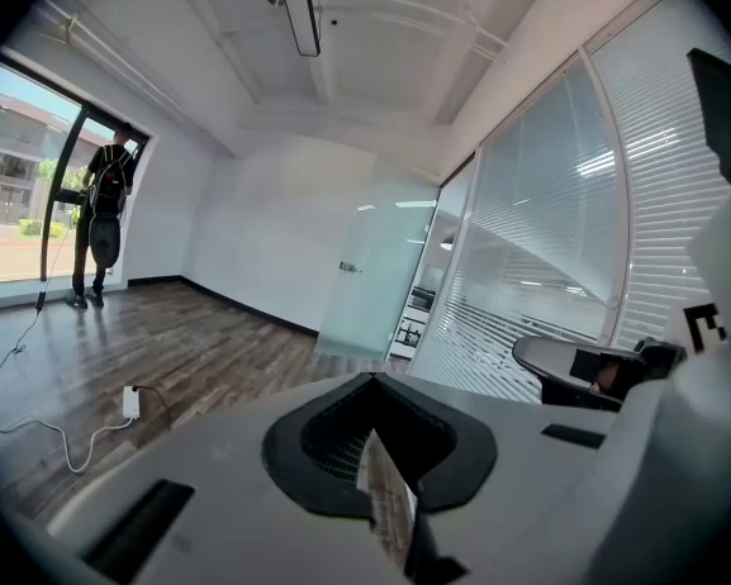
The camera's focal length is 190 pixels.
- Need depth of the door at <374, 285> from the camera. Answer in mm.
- I'd estimate 2099 millimetres.
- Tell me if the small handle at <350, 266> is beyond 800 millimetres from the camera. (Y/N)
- Y
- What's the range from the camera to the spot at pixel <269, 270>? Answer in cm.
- 225.0 centimetres or so.
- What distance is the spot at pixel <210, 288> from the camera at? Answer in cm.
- Roughly 227.1 centimetres.
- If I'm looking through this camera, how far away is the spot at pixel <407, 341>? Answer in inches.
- Roughly 103.0 inches from the viewpoint.
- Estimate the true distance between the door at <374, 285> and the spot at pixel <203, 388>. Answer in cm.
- I'd say 176.3 centimetres.
